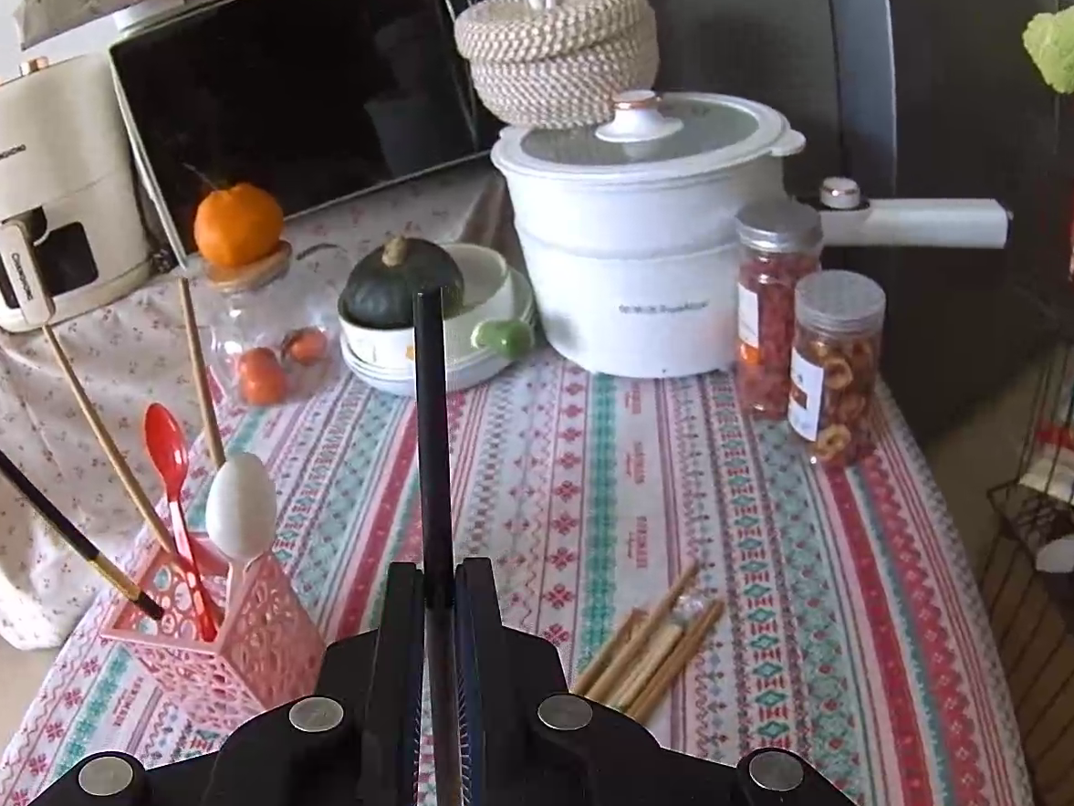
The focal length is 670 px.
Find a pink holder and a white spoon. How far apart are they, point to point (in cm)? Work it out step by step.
Pink holder: at (218, 645), depth ≈ 27.6 cm
White spoon: at (243, 504), depth ≈ 30.4 cm
Offset across the image ≈ 6.2 cm
Depth offset = 30.4 - 27.6 = 2.8 cm
Total distance = √(offset across the image² + depth offset²) = √(6.2² + 2.8²) = 6.8 cm
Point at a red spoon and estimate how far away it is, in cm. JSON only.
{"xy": [168, 454], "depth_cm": 34.5}
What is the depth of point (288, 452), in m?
0.557
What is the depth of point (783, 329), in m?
0.407
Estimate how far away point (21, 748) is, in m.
0.343
